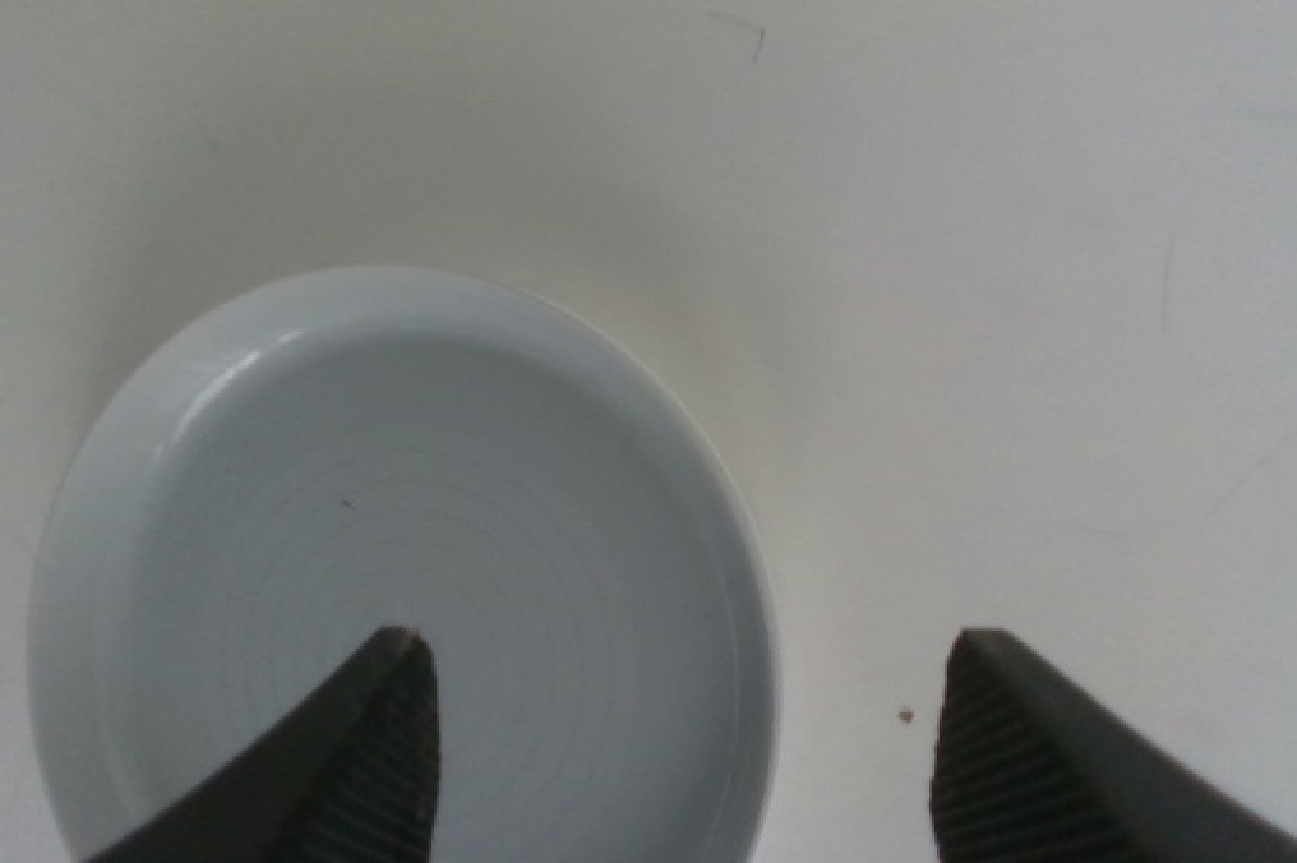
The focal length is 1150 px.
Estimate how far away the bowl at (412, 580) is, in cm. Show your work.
Actual span ≈ 16.5 cm
Opposite edges: (34, 565), (757, 565)
Span in pixels = 757 − 34 = 723 px
Distance = focal length × actual span / span in pixels = 1150 × 16.5 / 723 = 26.2 cm
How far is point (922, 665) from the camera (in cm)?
25.7
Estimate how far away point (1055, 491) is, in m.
0.252
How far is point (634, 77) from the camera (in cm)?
27.8
